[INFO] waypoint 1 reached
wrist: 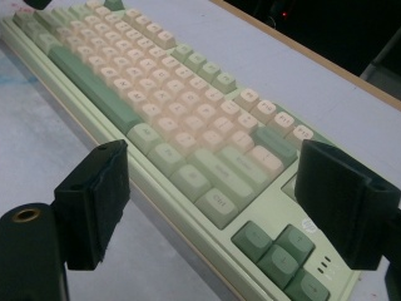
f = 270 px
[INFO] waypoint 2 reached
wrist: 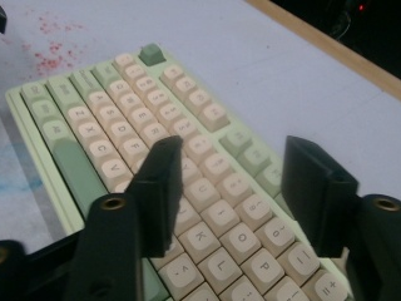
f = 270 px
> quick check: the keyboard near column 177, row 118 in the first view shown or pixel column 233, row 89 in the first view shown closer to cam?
keyboard near column 177, row 118 in the first view shown
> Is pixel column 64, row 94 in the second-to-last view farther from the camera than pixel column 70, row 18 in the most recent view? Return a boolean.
false
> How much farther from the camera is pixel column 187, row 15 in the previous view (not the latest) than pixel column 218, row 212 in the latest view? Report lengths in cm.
28.2
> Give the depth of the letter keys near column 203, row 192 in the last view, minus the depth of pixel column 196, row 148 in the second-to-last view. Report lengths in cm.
-2.7
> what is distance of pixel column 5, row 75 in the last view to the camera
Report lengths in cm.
25.7
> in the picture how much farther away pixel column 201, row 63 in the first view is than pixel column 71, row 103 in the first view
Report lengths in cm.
5.3
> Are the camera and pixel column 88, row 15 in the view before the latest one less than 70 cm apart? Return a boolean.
true
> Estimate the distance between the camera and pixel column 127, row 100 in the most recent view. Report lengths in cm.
21.2
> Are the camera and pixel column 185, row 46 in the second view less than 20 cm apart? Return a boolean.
false
